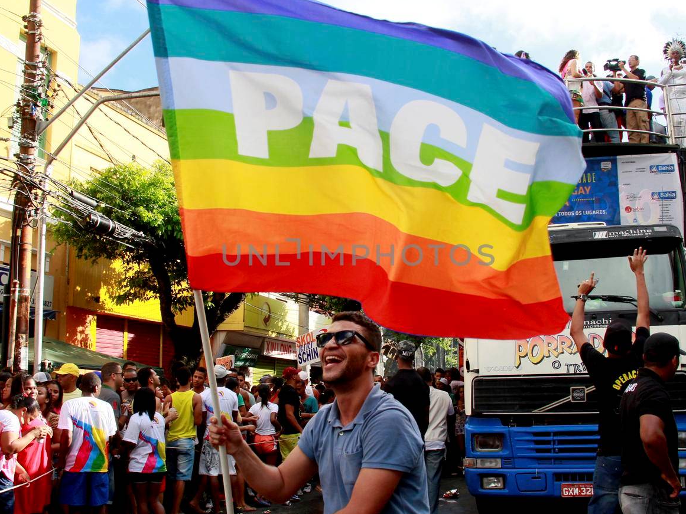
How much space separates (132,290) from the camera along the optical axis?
23.7 meters

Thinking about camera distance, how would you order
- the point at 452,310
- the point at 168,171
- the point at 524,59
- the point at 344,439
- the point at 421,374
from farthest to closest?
the point at 168,171
the point at 421,374
the point at 524,59
the point at 452,310
the point at 344,439

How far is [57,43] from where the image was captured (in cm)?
2085

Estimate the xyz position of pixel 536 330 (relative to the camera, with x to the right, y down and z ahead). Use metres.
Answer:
(0.95, 0.36, 3.84)

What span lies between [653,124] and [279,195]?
836 centimetres

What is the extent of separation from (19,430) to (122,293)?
16908 millimetres

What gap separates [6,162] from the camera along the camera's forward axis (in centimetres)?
1863

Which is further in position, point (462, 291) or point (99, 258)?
point (99, 258)

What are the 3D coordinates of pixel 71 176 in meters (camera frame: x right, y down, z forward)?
(-7.47, -2.21, 21.57)

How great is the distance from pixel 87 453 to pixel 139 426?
0.99 meters

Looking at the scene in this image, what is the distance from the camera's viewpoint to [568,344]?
26.6 feet

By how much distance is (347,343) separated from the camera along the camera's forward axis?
10.1ft

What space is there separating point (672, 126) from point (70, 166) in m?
15.0

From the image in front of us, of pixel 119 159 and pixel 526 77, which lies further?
pixel 119 159

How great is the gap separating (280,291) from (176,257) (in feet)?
61.8

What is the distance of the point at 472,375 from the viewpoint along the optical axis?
845 centimetres

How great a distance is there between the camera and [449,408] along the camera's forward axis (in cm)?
955

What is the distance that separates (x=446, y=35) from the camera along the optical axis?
4109 millimetres

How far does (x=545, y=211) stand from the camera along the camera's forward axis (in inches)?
158

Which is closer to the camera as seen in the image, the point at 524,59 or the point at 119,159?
the point at 524,59

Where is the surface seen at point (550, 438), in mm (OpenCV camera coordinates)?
(2142, 1879, 8039)

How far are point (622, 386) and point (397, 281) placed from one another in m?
2.73

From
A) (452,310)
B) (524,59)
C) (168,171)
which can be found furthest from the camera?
(168,171)
